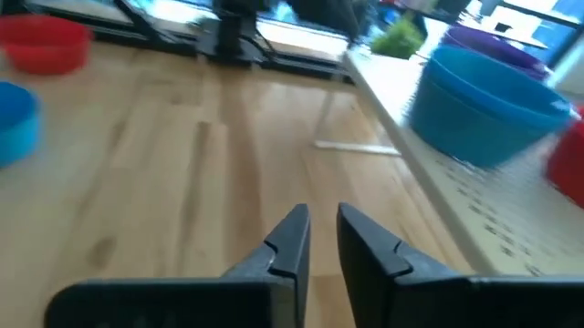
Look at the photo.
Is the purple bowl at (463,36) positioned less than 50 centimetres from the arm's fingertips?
Yes
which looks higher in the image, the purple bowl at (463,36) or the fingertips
In the image, the purple bowl at (463,36) appears higher than the fingertips.
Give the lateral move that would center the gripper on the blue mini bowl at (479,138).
From here, 125 millimetres right.
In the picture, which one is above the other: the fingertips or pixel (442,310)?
In the picture, the fingertips are above pixel (442,310).
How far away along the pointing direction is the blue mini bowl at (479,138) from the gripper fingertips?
Close to 117 millimetres.
